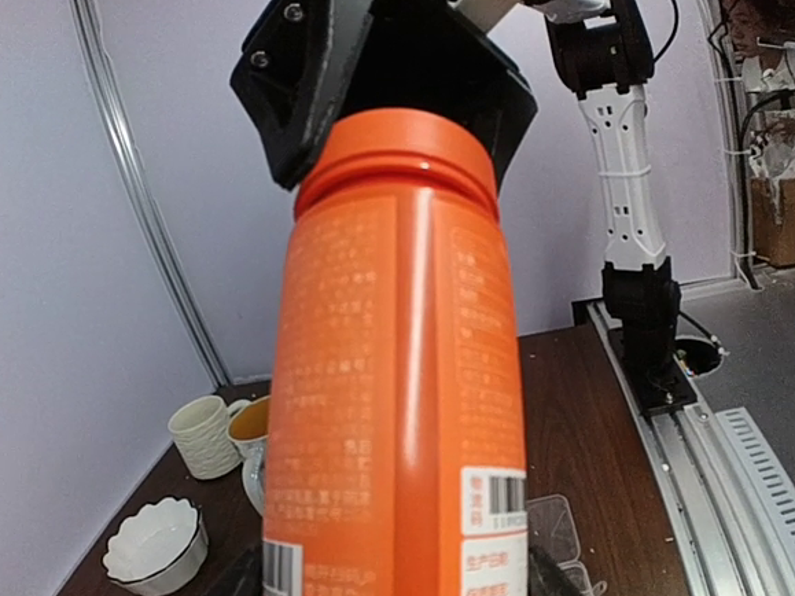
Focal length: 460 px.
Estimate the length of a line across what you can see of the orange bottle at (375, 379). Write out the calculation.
Real size ≈ 4.5 cm
Edge pixels: (275, 379), (519, 379)
Size in the image = 519 - 275 = 244 px
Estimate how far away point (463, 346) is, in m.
0.077
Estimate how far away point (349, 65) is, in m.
0.104
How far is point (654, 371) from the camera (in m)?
0.495
